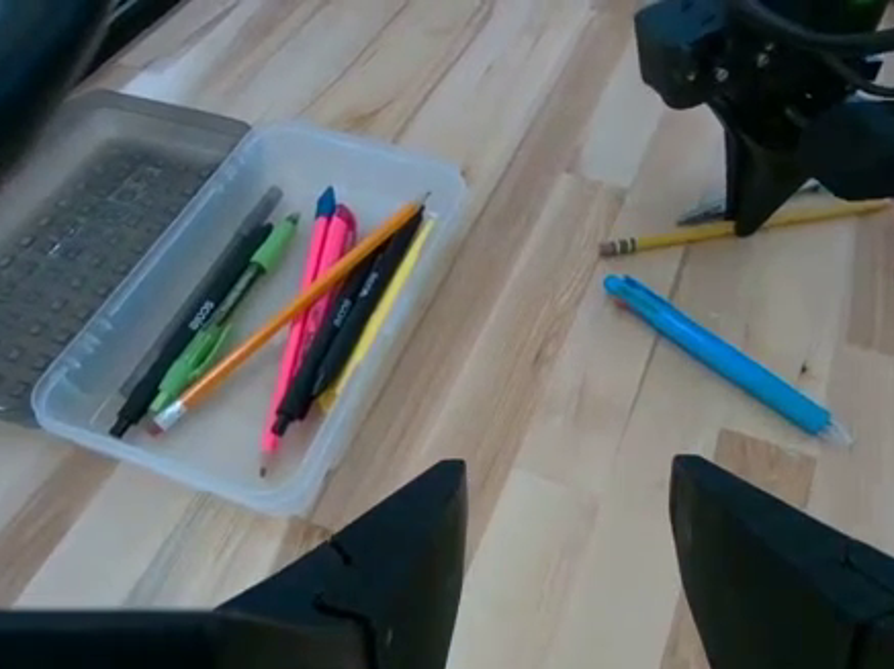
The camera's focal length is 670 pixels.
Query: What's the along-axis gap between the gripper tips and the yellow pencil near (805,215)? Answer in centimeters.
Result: 31.2
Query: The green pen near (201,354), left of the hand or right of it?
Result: left
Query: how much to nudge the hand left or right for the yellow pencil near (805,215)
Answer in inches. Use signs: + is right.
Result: +6.5
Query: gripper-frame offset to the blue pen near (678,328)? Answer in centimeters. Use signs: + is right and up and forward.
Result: (+7.5, -4.0, +23.6)
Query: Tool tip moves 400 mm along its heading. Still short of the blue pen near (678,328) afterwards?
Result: no
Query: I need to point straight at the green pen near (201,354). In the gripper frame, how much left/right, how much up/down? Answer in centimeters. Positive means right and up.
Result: (-16.9, -4.9)
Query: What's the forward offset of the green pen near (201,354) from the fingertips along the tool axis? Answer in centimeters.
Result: 22.1
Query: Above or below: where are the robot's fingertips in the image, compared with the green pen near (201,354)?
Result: below
